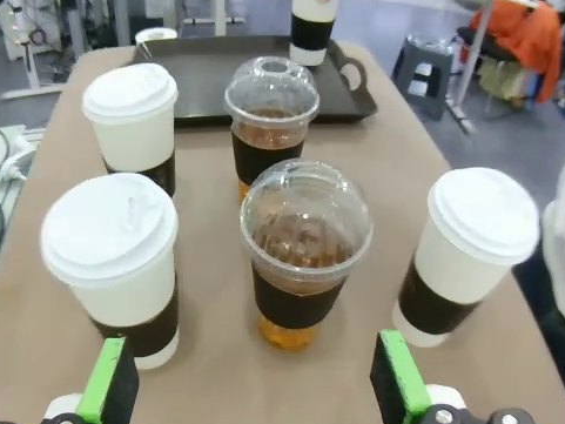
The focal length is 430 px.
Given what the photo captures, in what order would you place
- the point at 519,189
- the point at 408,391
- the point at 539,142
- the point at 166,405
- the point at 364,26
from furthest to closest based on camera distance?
1. the point at 364,26
2. the point at 539,142
3. the point at 166,405
4. the point at 519,189
5. the point at 408,391

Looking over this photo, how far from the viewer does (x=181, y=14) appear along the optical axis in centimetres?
251.9

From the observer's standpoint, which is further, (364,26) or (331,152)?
(364,26)

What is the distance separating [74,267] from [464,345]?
35.8 cm

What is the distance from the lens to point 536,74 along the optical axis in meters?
2.465

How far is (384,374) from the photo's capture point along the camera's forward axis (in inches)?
4.78

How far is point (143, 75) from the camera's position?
1.205 feet

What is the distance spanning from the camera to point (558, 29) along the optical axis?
216.5 cm

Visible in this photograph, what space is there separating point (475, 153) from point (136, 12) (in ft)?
7.233

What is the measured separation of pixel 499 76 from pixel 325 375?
9.305 feet

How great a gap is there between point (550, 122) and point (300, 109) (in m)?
3.028

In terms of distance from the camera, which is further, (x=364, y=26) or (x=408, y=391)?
(x=364, y=26)

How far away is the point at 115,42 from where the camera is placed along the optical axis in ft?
7.520

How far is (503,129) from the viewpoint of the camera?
243.3 centimetres

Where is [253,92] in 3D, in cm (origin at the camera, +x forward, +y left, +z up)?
(37.3, 2.6, 10.8)

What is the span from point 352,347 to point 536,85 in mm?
2932

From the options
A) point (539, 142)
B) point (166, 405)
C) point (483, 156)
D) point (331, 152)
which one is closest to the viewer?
point (166, 405)

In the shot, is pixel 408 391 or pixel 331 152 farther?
pixel 331 152

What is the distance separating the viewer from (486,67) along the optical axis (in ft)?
8.454

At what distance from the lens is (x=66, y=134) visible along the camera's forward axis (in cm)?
57.0

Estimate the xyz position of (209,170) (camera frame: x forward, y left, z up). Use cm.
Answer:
(53.5, 9.2, 5.3)

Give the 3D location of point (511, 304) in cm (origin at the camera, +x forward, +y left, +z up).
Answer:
(42.4, -25.9, -10.2)

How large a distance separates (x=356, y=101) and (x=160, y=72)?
1.283 feet
